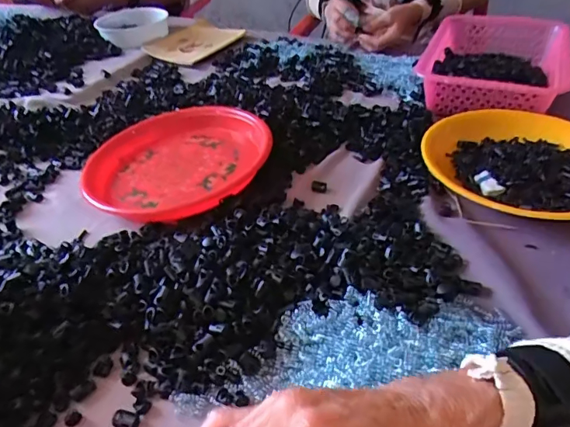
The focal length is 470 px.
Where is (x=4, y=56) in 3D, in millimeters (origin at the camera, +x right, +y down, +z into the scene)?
(-561, -314, 940)

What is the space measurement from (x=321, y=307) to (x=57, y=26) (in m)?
0.95

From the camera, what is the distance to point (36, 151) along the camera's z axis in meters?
0.72

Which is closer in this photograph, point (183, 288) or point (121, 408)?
point (121, 408)

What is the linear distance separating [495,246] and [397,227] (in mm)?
108

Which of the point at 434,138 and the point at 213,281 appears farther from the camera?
the point at 434,138

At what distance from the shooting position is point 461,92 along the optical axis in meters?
0.71

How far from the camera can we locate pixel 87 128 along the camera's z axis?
74.9 cm

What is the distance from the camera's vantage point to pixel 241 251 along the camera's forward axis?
48.9 cm

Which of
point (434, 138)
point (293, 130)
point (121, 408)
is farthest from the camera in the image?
point (293, 130)

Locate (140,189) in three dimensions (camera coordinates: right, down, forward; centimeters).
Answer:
(-19.1, -3.1, 62.3)

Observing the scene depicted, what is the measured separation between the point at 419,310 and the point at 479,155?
297 mm

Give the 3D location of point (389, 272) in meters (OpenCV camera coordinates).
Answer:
(0.103, 0.058, 0.466)

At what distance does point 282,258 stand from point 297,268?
0.082ft

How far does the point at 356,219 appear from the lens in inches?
21.69

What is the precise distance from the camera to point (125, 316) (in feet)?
1.46

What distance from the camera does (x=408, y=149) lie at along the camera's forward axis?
655mm

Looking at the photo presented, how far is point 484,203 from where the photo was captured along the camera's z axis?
532 millimetres

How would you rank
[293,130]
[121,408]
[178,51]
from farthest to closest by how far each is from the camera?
[178,51], [293,130], [121,408]

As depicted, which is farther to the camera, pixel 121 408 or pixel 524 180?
pixel 524 180

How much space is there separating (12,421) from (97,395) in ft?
0.21

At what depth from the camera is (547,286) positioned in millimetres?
474

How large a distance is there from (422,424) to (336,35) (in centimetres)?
91.9
